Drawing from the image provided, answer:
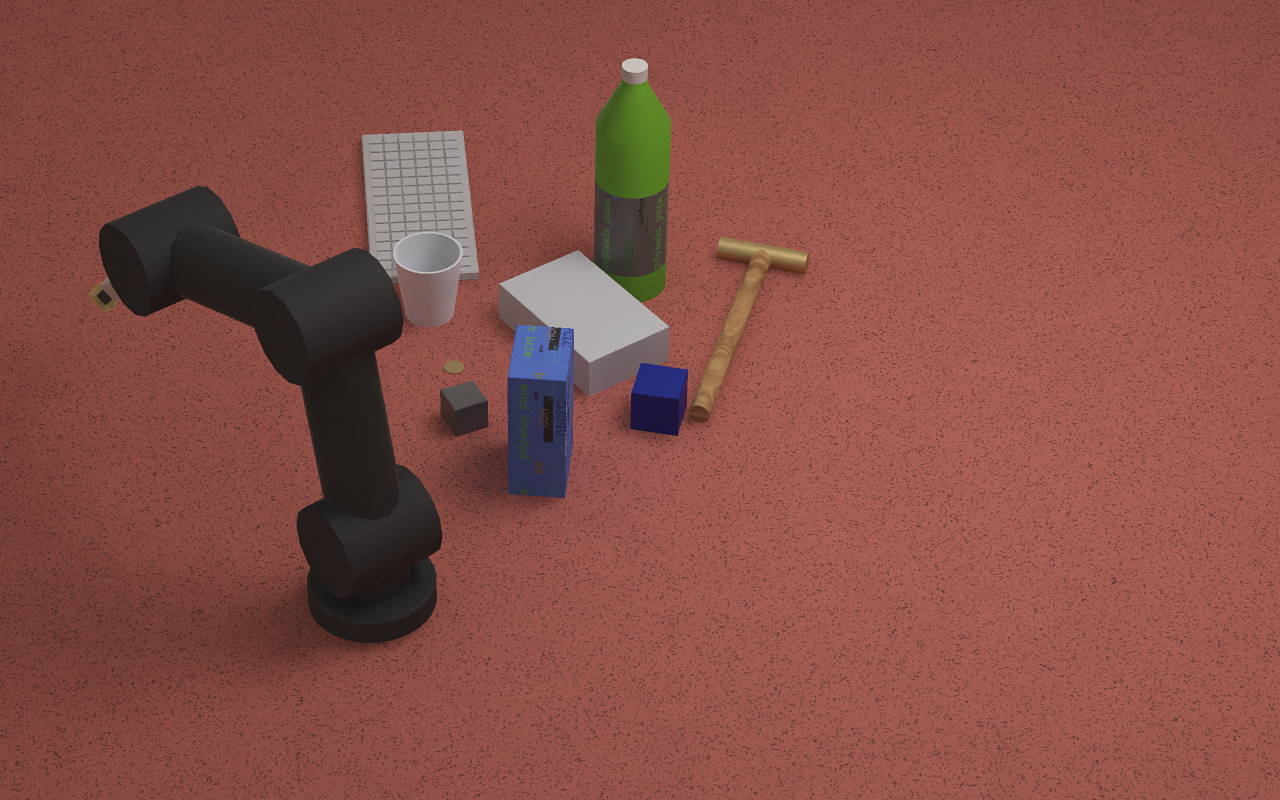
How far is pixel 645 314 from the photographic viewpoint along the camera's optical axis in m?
3.52

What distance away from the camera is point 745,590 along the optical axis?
3242 millimetres

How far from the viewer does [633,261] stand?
3.58 m

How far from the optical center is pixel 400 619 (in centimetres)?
315.3

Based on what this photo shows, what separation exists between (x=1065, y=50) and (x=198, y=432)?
135.6 centimetres

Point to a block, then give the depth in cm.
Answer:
(659, 399), 340.7 cm

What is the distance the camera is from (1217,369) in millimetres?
3552

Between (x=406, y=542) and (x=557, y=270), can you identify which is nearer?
(x=406, y=542)

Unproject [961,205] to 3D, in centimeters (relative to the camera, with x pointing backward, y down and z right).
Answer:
(-379.4, -24.4, 40.4)

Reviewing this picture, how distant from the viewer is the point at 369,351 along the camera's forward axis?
302.9 centimetres

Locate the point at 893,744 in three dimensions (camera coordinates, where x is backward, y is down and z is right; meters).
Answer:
(-3.071, 0.351, 0.258)

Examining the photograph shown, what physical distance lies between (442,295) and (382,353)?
0.321 ft

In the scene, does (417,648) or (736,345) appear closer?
(417,648)

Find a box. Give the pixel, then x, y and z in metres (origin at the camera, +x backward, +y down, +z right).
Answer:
(593, 315), at (-3.520, -0.099, -0.054)

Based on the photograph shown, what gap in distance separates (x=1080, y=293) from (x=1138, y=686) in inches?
26.39

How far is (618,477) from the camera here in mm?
3380

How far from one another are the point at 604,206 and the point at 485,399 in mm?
296

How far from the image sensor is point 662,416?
3422mm

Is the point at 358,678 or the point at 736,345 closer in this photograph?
the point at 358,678
